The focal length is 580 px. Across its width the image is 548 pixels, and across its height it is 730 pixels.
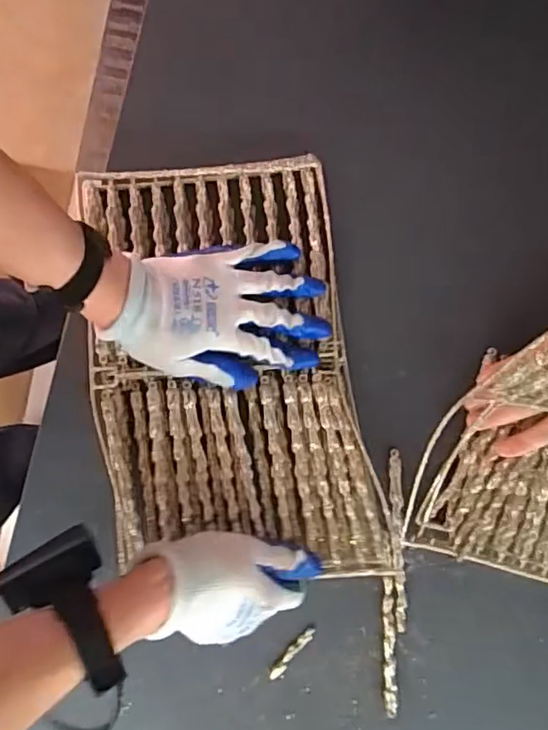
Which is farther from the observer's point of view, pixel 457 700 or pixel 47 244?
pixel 457 700

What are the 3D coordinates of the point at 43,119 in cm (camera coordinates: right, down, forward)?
(-53.1, -56.5, 134.5)

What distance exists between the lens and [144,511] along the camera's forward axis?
491mm

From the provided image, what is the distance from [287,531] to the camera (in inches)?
19.16

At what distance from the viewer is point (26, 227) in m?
0.359

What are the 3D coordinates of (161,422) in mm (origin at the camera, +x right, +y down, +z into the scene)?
(-95, 49, 497)

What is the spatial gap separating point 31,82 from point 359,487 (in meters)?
1.283

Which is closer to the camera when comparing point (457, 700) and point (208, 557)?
point (208, 557)

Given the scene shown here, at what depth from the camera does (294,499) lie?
19.34 inches

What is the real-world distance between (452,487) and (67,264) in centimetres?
36.3

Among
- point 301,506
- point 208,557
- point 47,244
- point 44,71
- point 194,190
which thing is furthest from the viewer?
point 44,71

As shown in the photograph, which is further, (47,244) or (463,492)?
(463,492)

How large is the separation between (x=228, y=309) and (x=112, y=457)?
16.0cm

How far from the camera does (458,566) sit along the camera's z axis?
52.2cm

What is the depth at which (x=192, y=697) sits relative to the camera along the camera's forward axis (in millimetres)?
519

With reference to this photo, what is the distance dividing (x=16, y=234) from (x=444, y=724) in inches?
20.87

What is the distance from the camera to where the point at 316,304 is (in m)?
0.507

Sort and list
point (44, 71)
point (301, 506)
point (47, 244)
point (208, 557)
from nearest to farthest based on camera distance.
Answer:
point (47, 244), point (208, 557), point (301, 506), point (44, 71)

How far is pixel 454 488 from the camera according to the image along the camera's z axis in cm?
51.0

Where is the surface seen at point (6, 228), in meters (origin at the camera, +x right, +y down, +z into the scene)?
(-0.160, -0.081, 0.349)

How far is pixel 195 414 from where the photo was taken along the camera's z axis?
0.503 metres

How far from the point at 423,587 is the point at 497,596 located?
64 mm

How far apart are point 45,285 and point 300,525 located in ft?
0.897
